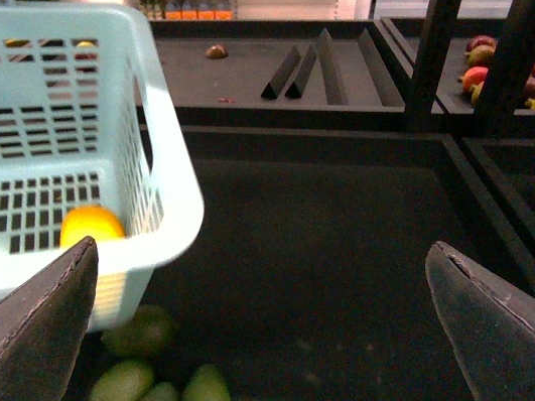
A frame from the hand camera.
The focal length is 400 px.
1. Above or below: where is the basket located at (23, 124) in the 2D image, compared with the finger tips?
The basket located at (23, 124) appears above the finger tips in the 2D image.
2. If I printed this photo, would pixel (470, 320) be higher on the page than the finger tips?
No.
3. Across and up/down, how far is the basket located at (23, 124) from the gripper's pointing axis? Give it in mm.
It's 220 mm left and 101 mm down in the gripper's frame.
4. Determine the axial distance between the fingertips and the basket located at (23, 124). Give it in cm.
Roughly 30.0 cm ahead of the tips.
